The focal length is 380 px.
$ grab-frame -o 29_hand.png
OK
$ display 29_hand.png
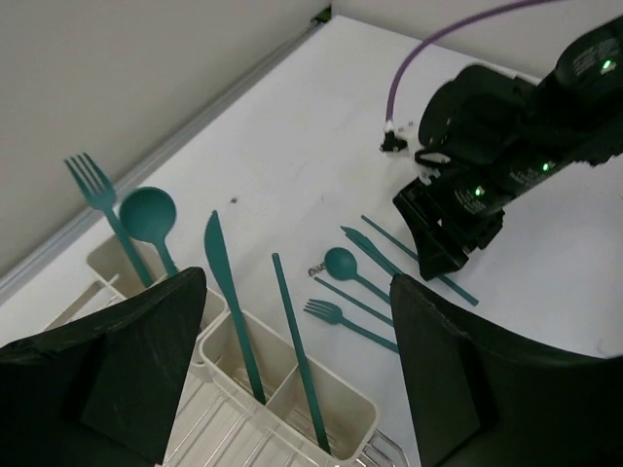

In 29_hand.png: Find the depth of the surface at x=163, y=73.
Looks like 588 millimeters.

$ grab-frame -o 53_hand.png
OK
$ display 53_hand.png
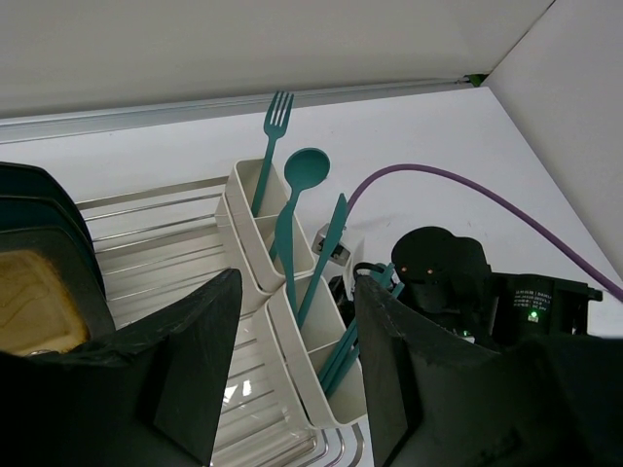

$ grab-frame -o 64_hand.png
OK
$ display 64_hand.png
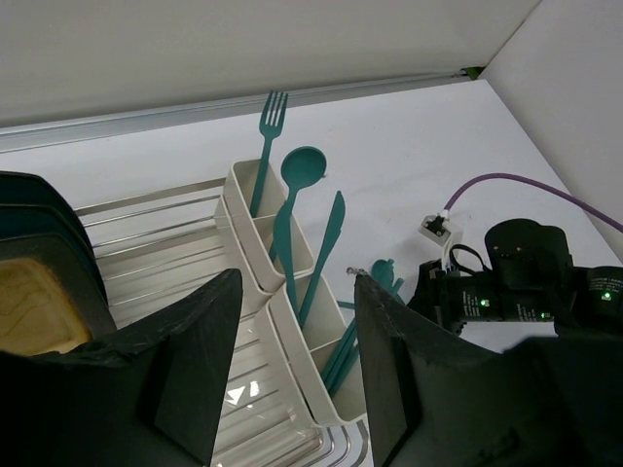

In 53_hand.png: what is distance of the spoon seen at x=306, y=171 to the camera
It's roughly 354 millimeters from the lens.

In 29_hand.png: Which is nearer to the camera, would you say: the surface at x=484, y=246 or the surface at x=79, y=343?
the surface at x=79, y=343

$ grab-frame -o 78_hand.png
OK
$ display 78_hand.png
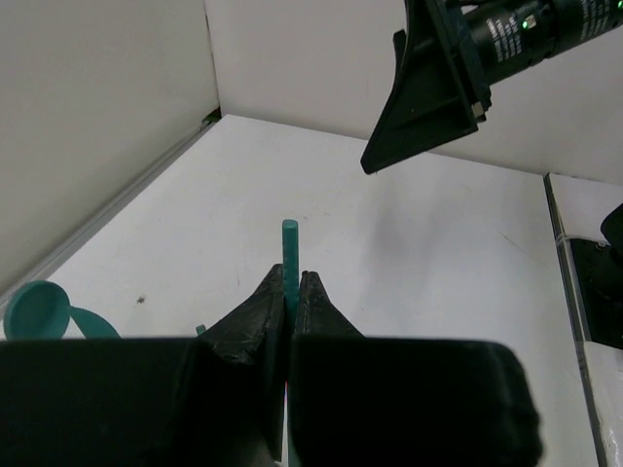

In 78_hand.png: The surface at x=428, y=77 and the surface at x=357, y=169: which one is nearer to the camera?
I'd say the surface at x=428, y=77.

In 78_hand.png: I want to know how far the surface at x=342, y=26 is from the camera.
708 millimeters from the camera.

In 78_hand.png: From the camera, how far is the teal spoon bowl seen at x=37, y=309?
I'd estimate 237 millimeters.

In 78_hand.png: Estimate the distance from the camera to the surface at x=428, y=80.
I'd estimate 249 millimeters.

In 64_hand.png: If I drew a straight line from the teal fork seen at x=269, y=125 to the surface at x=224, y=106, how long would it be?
Around 300 millimeters, point to point.

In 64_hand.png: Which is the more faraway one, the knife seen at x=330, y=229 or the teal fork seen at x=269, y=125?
The teal fork.

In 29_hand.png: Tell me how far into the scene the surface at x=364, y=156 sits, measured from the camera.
Its depth is about 605 millimeters.

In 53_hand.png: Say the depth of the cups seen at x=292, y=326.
Looks like 323 millimeters.

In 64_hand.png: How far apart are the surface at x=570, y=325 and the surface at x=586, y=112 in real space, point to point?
They're about 575 millimeters apart.

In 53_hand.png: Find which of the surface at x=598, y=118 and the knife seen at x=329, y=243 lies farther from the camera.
The surface at x=598, y=118 is the more distant one.

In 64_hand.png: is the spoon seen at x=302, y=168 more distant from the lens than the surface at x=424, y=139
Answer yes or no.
no

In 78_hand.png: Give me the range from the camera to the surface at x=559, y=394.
Estimated at 432 millimeters.

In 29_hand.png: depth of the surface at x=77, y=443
74 millimeters or so.

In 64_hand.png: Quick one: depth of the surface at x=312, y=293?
Looks like 358 millimeters.

